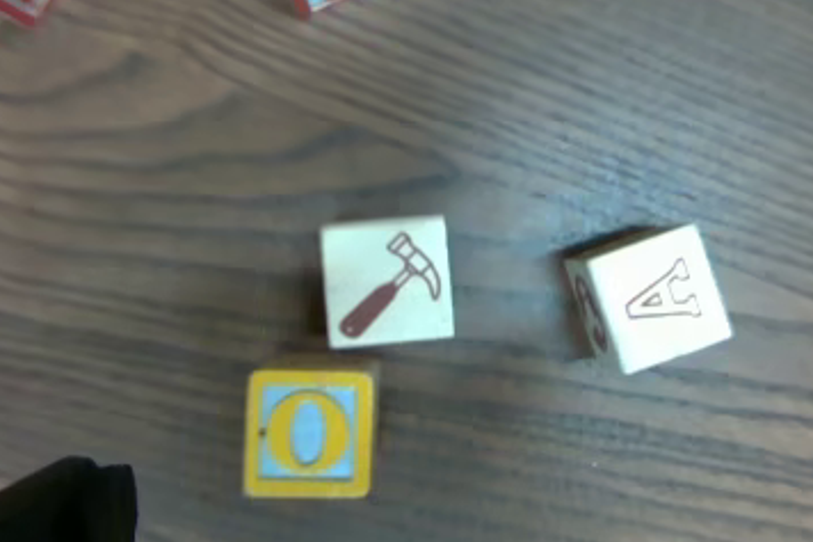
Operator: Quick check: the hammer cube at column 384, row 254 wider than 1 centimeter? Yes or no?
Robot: yes
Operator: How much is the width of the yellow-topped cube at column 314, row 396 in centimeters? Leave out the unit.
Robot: 3.0
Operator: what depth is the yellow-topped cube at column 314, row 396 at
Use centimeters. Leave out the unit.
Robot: 17.7
